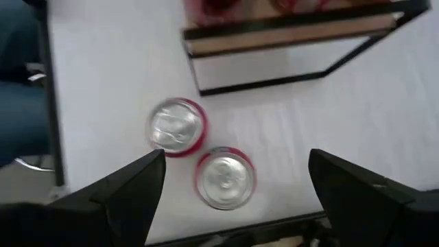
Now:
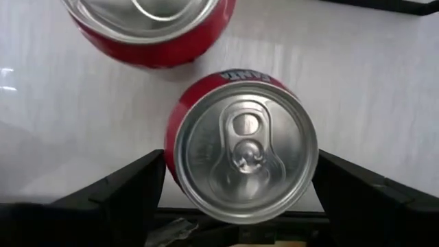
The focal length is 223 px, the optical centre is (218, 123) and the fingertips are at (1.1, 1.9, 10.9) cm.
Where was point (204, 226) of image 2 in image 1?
[230, 236]
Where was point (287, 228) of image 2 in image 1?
[281, 227]
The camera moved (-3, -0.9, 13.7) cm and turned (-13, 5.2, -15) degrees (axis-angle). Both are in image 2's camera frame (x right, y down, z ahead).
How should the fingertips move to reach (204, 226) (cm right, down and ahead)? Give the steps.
Match in image 1: (230, 236)
Lens distortion: small
Corrected for the turn = (230, 236) rotated by (13, -5.2, 15) degrees = (189, 176)
Parallax in y = 176 - 226 = -50 px
Pixels from centre = 176 - 123 = 53 px
Depth = (focal length * move down - pixels from centre * move ahead) / parallax = (223 * (-0.9) - 53 * 13.7) / (-50) = (-200.7 - 726.1) / (-50) = -926.8 / (-50) = 18.5 cm
Right of the camera = (x - centre x) * depth / focal length = (204 - 218) * 18.5 / 223 = -1.2 cm
Down from the camera = (y - centre y) * depth / focal length = (226 - 123) * 18.5 / 223 = 8.5 cm
From the fingertips = (right, down, depth) - fingertips = (-1.2, 8.5, 18.5) - (1.1, 1.9, 10.9) = (-2.3, 6.6, 7.6) cm
Between the fingers? no
